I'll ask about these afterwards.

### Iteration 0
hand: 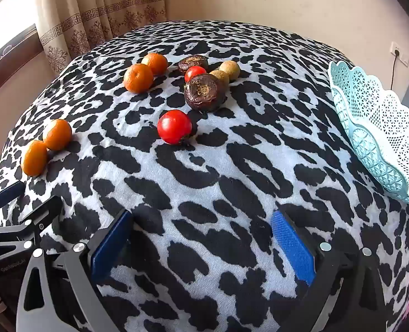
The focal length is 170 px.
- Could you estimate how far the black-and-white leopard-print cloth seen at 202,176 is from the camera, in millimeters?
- 127 mm
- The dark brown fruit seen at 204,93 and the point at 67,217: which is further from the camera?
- The dark brown fruit seen at 204,93
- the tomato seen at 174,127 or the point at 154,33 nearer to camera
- The tomato seen at 174,127

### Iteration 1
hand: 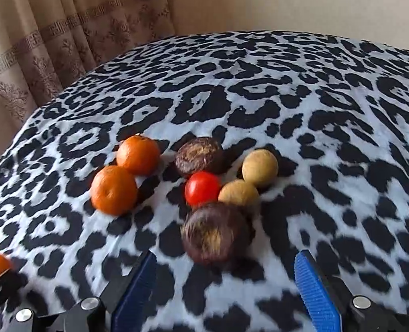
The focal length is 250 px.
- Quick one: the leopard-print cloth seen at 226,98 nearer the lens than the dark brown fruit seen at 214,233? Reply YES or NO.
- NO
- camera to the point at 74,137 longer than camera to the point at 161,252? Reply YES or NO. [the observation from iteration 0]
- YES
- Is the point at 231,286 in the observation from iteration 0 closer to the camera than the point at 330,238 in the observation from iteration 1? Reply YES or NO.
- YES
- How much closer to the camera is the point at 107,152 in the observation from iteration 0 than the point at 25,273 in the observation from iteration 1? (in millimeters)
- 24 mm
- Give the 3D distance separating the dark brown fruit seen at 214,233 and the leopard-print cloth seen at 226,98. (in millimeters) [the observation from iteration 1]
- 177 mm
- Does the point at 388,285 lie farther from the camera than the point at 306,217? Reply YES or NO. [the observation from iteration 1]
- NO
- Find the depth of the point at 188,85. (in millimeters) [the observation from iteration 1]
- 308 mm
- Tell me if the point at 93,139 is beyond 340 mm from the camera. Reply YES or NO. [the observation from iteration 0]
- NO
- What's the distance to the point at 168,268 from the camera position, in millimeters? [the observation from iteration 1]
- 151 mm
